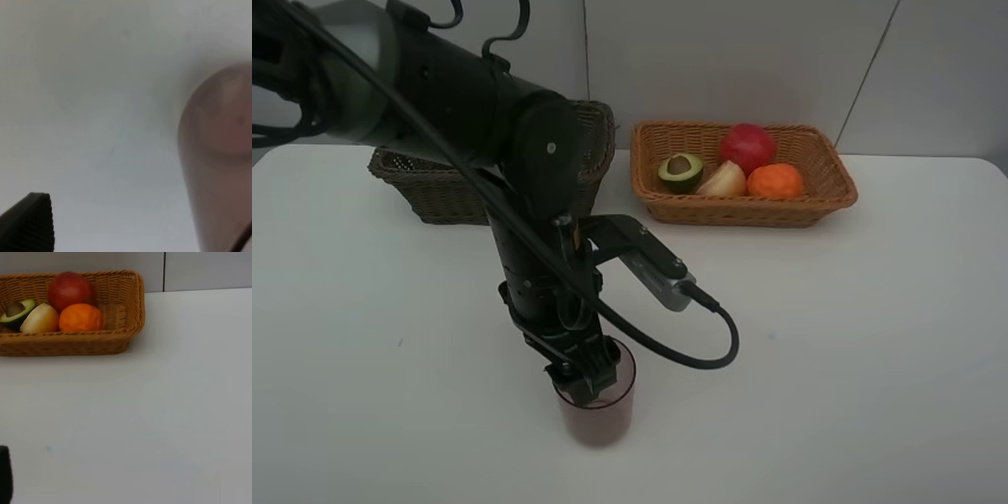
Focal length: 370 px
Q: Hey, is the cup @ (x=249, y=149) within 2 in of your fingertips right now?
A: Nope.
